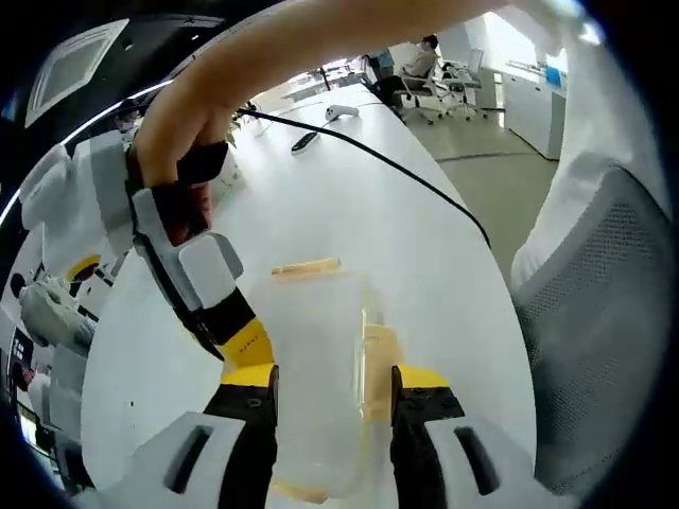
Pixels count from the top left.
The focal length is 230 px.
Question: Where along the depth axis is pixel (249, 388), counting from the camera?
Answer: Estimated at 7 cm.

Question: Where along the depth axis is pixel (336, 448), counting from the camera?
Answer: Estimated at 15 cm.

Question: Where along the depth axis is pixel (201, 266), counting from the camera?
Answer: Estimated at 8 cm.

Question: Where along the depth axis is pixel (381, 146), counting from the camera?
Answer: Estimated at 44 cm.

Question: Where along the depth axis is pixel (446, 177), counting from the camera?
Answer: Estimated at 31 cm.

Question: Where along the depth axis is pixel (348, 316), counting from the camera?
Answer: Estimated at 23 cm.

